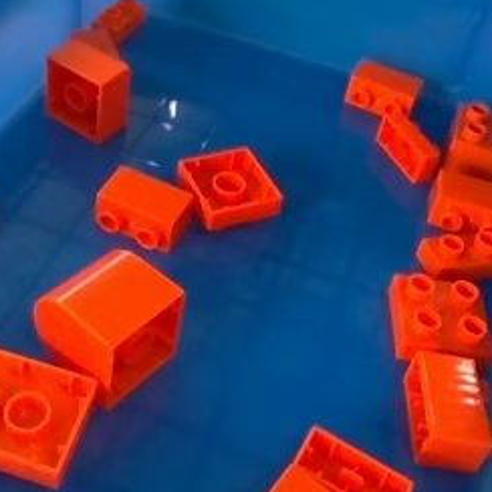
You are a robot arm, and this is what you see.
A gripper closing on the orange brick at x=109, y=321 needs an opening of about 1.4 in.
